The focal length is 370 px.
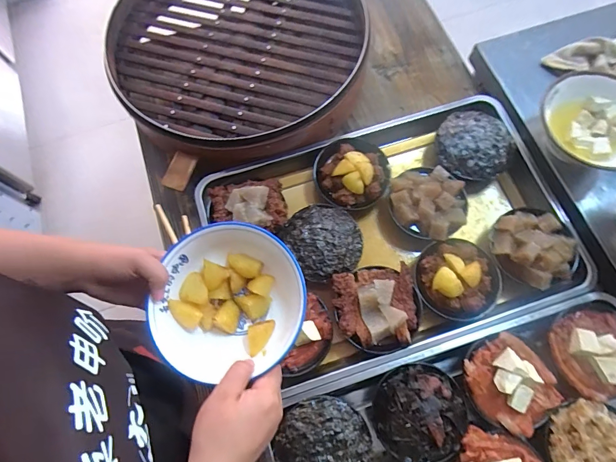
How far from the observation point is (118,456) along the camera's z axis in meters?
0.235

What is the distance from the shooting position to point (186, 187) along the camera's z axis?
668 mm

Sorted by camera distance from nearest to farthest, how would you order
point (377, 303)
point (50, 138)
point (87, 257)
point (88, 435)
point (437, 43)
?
point (88, 435)
point (87, 257)
point (377, 303)
point (437, 43)
point (50, 138)

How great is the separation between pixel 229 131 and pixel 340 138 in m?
0.204

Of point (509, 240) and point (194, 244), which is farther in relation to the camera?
point (509, 240)

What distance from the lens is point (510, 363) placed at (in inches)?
20.91

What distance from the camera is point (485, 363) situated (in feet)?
1.811

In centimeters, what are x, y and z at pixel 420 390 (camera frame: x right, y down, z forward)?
(16.1, 22.7, 52.9)

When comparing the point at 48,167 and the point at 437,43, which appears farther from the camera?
the point at 48,167

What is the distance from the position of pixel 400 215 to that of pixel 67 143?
1.501 m

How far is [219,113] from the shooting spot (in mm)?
680

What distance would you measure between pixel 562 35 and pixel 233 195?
2.442ft

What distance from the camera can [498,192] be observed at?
0.705 metres

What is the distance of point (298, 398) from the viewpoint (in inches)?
21.75

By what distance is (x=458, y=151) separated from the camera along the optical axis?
664 mm

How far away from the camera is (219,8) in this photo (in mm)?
751

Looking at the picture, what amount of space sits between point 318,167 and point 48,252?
17.77 inches

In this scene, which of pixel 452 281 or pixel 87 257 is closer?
pixel 87 257

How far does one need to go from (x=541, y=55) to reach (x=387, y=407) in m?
0.745

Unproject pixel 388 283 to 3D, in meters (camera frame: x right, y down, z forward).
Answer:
(0.125, 0.082, 0.576)

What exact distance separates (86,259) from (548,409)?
0.630m

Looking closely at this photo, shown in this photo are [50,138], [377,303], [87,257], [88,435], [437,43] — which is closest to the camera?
[88,435]

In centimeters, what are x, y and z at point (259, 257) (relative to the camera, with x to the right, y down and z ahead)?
(-5.4, 2.9, 41.5)
